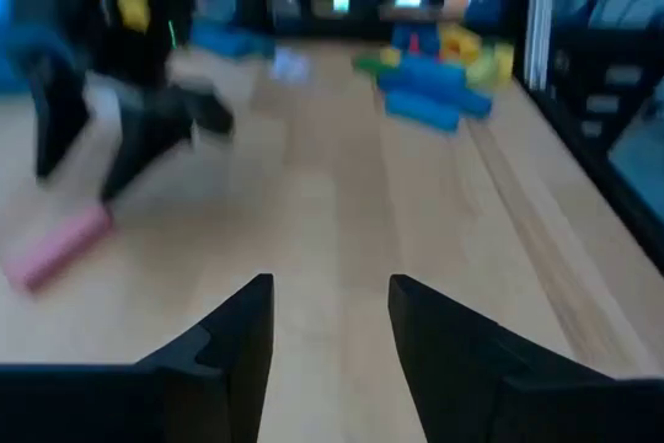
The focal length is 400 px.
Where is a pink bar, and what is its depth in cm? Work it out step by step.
Position in the image: (31, 268)
Endpoints: (51, 234), (70, 263)
Size in the image = √((70 - 51)² + (263 - 234)²) = 35 px
Actual size ≈ 2.4 cm
Distance from the camera = focal length × actual size / size in the image = 400 × 2.4 / 35 = 27.4 cm
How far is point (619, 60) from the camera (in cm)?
54.3
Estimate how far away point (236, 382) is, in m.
0.064
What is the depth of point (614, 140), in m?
0.613
